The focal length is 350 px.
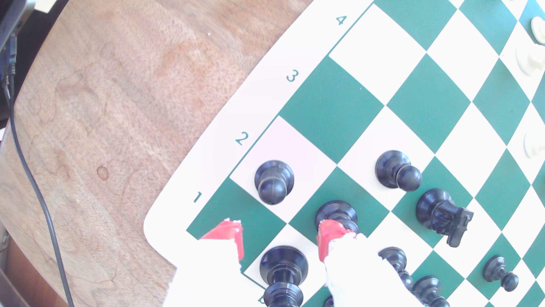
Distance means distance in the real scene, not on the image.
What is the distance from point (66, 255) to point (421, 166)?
22.4 cm

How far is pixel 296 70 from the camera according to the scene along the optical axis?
0.162 meters

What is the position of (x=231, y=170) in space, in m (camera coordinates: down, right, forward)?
(0.005, -0.026, 0.169)

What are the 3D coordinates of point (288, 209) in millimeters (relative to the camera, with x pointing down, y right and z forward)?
(24, 1, 172)

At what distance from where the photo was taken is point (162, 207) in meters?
0.171

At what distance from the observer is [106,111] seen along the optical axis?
165 millimetres

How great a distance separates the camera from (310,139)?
0.167 m

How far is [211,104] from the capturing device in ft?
0.541

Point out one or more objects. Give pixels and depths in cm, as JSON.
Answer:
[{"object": "black pawn", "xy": [274, 183], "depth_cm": 14.2}, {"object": "green square", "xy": [330, 109], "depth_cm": 16.4}, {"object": "black knight", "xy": [442, 215], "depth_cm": 15.1}]

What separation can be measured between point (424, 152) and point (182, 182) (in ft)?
0.406

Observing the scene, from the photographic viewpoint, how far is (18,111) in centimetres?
16.4

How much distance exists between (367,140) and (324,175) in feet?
0.088

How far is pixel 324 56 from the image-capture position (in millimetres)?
161

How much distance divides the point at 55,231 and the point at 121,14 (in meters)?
0.142

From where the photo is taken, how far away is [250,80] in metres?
0.162
